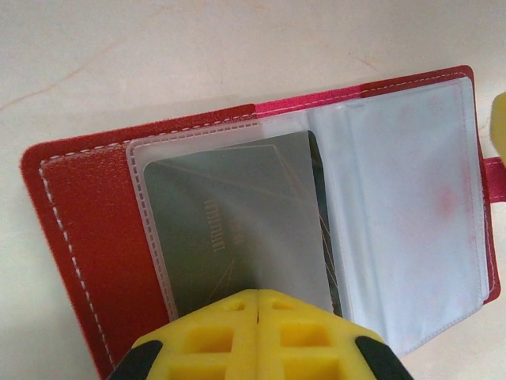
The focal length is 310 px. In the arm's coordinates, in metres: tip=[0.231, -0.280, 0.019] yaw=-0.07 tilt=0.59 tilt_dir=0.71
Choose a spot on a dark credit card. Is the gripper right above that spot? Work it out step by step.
Dark credit card: at (237, 229)
Spot straight below the gripper: (256, 303)
Offset right in the picture ≈ -0.006 m
Offset up in the picture ≈ 0.024 m
Picture right, in the arm's axes = (cos(yaw), sin(yaw)) = (cos(-0.07), sin(-0.07)) = (0.998, -0.070)
Picture up, in the arm's axes = (-sin(yaw), cos(yaw)) = (0.070, 0.998)
Move = offset right × picture right + offset up × picture up = -0.006 × (0.998, -0.070) + 0.024 × (0.070, 0.998) = (-0.004, 0.024) m
Goal = tip + move = (0.231, -0.280) + (-0.004, 0.024) = (0.227, -0.256) m
Distance to move = √((-0.004)² + 0.024²) = 0.024 m
Lined up (within 0.02 m)? 0.024 ≥ 0.02, so no
